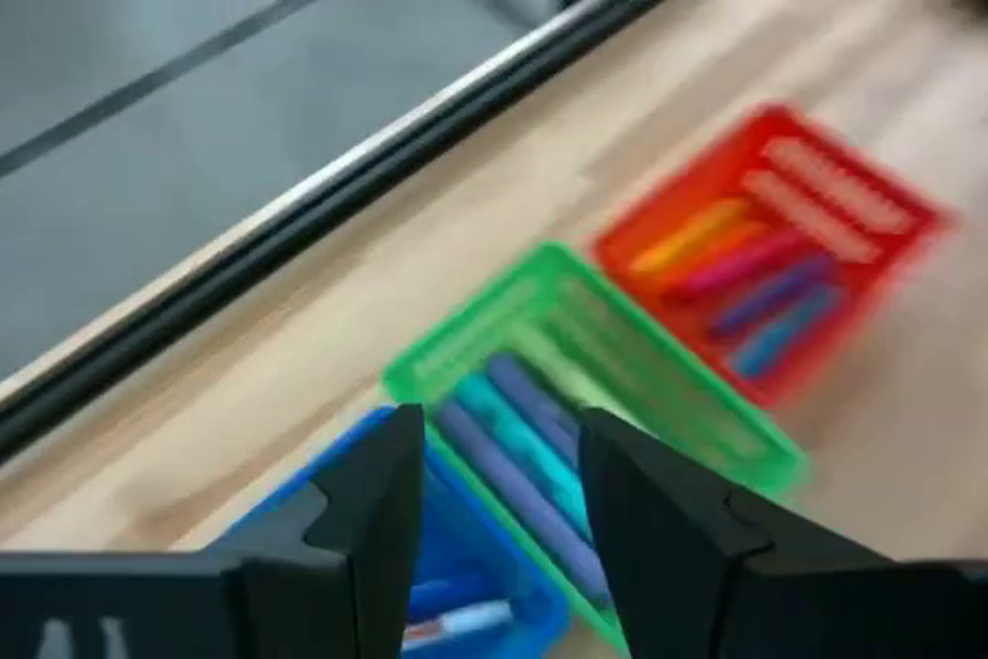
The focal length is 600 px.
<question>Which side of the blue marker seen at <760, 350>, left or right as the camera sees it, would you poke so that it slides farther from the purple marker seen at <504, 476>?</question>
<answer>left</answer>
<question>In the camera's view, should the gripper head right or left to get from the purple marker seen at <504, 476> to the blue marker seen at <760, 350>?</question>
<answer>right</answer>
<question>In top-left-origin pixel coordinates, would checking whether the y of the blue marker seen at <760, 350> exceeds the y of the purple marker seen at <504, 476> return true?</question>
<answer>no</answer>
